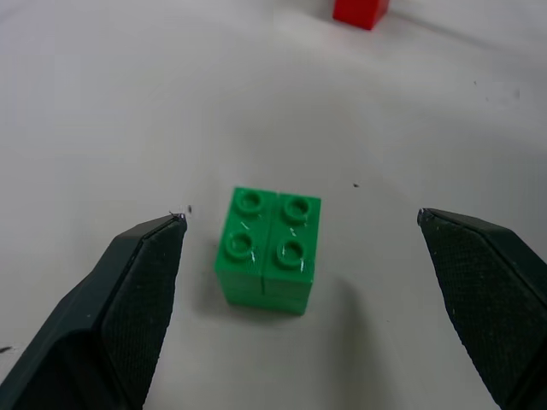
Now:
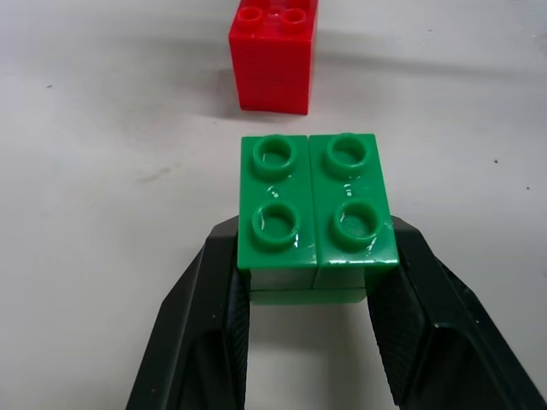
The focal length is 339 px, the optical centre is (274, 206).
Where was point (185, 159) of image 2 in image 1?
[287, 32]
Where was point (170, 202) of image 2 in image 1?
[271, 47]
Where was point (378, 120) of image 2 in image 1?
[410, 45]
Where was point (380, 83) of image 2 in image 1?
[423, 28]
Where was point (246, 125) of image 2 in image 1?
[329, 27]
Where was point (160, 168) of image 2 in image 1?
[271, 33]
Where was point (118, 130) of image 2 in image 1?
[255, 11]
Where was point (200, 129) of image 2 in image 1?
[301, 22]
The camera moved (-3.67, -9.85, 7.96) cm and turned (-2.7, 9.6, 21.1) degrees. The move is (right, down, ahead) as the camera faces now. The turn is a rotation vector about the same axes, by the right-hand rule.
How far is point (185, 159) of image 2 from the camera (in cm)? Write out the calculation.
Match in image 1: (287, 32)
Lens distortion: small
With the camera's turn undone = (287, 32) rotated by (2.7, -9.6, -21.1) degrees = (161, 25)
Parallax in y = 25 - 159 = -134 px
Pixels from centre = 25 - 206 = -181 px
Depth = (focal length · move down - pixels from centre · move ahead) / parallax = (339 · (-9.85) - (-181) · 7.96) / (-134) = (-3339.15 - (-1440.76)) / (-134) = -1898.39 / (-134) = 14.2 cm
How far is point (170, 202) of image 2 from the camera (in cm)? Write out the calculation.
Match in image 1: (271, 47)
Lens distortion: small
With the camera's turn undone = (271, 47) rotated by (2.7, -9.6, -21.1) degrees = (150, 45)
Parallax in y = 45 - 202 = -157 px
Pixels from centre = 45 - 206 = -161 px
Depth = (focal length · move down - pixels from centre · move ahead) / parallax = (339 · (-9.85) - (-161) · 7.96) / (-157) = (-3339.15 - (-1281.56)) / (-157) = -2057.59 / (-157) = 13.1 cm
